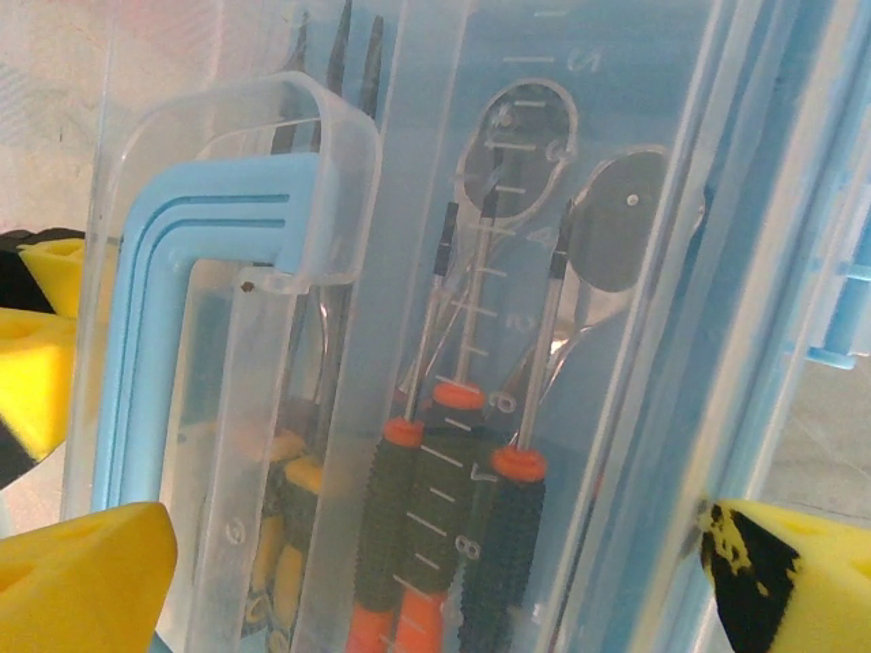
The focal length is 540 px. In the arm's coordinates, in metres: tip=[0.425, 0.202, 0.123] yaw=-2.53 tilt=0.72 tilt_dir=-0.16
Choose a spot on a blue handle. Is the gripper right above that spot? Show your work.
Blue handle: pixel (240, 210)
Going straight down, the gripper lands at: (496, 495)
Gap right in the picture ≈ -0.040 m
Gap up in the picture ≈ 0.060 m
Picture right, in the arm's axes = (cos(yaw), sin(yaw)) = (cos(-2.53), sin(-2.53)) = (-0.819, -0.574)
Picture up, in the arm's axes = (-sin(yaw), cos(yaw)) = (0.574, -0.819)
Move = gap right · picture right + gap up · picture up = -0.040 · (-0.819, -0.574) + 0.060 · (0.574, -0.819) = (0.067, -0.026) m
New position = tip + move = (0.425, 0.202) + (0.067, -0.026) = (0.492, 0.176) m
Length of the move = √(0.067² + (-0.026)²) = 0.072 m
Lined up (within 0.02 m)? 0.072 ≥ 0.02, so no
